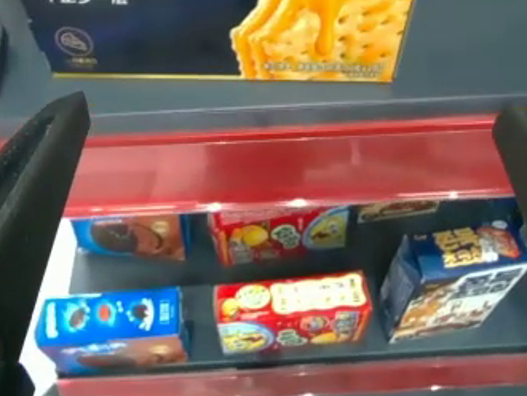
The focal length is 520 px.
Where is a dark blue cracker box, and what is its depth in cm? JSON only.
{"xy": [115, 329], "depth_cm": 47.3}
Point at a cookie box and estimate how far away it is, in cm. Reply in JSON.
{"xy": [150, 235], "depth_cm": 57.6}
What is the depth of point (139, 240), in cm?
58.3
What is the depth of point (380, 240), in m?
0.613
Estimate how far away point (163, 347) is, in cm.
48.9
